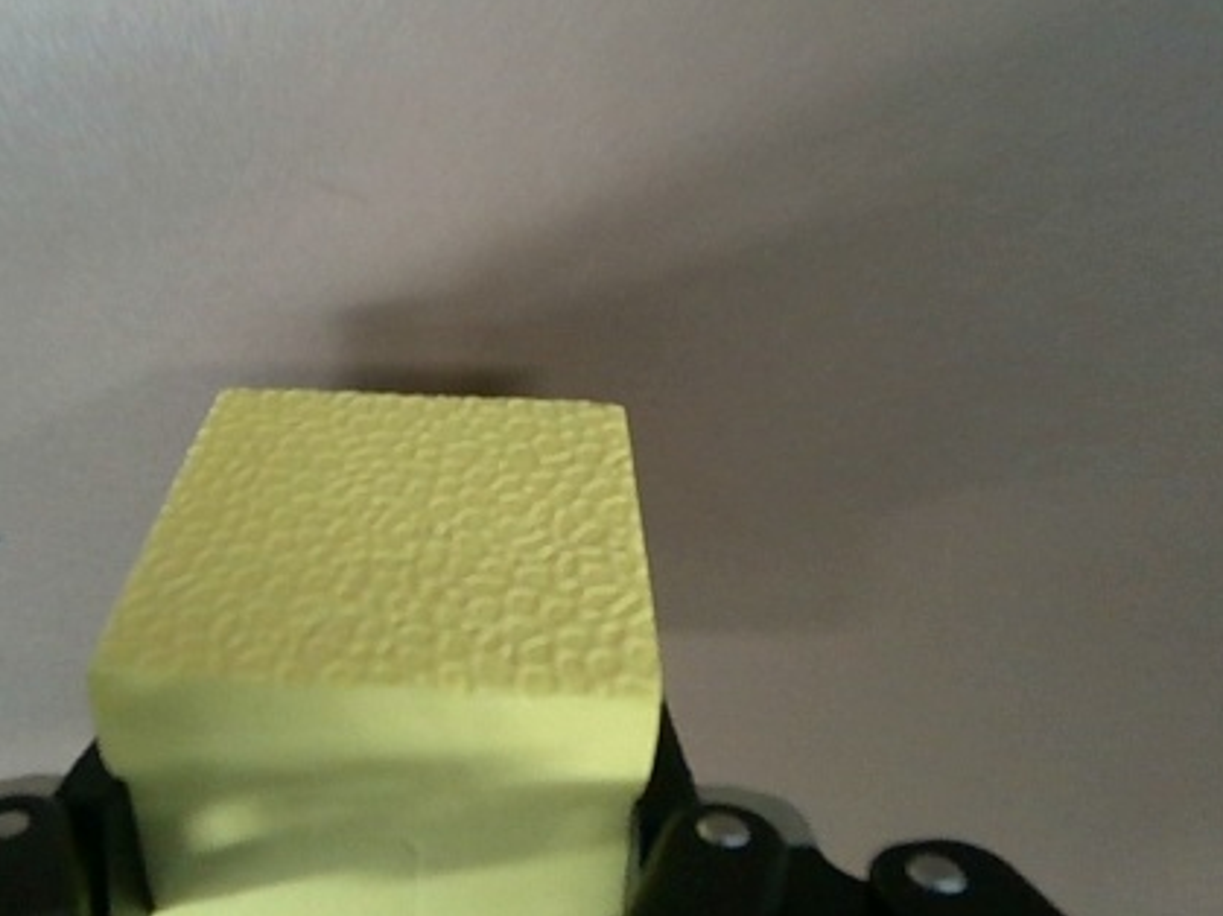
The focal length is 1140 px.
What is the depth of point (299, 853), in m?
0.124
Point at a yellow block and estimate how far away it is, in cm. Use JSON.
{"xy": [380, 672], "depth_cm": 11.5}
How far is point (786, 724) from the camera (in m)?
0.222
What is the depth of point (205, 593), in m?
0.125
